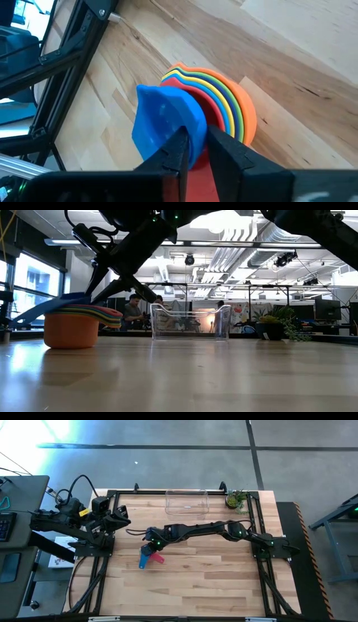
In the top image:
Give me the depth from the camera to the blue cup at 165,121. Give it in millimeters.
That's 125 mm.
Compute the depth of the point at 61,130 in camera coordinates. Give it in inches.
It's roughly 14.7 in from the lens.
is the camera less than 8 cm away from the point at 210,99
No.
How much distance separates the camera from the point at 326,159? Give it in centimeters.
Its depth is about 13.8 cm.
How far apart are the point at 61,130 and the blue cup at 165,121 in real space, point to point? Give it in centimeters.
My estimate is 34.8 cm.
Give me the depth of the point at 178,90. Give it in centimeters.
Roughly 11.3 cm.
